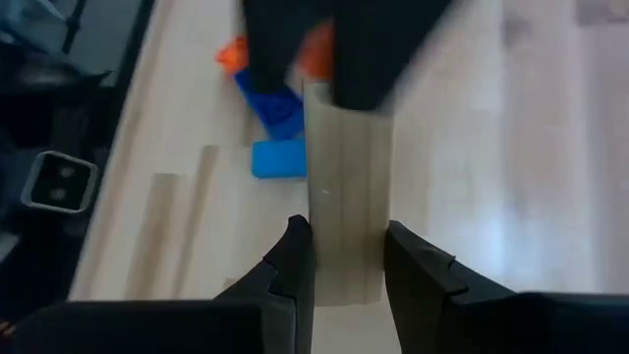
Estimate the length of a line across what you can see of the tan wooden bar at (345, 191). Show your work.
True size ≈ 2.3 cm
Edge pixels: (309, 193), (389, 190)
Apparent size = √((389 − 309)² + (193 − 190)²) = 80 px
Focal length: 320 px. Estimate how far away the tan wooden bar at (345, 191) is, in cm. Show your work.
Distance from the camera = focal length × true size ÷ apparent size = 320 × 2.3 ÷ 80 = 9.2 cm
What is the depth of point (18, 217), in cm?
26.1
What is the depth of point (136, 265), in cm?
25.1
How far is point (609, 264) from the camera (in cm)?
16.7
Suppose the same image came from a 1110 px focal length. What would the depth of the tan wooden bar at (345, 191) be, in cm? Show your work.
Distance from the camera = focal length × true size ÷ apparent size = 1110 × 2.3 ÷ 80 = 31.9 cm
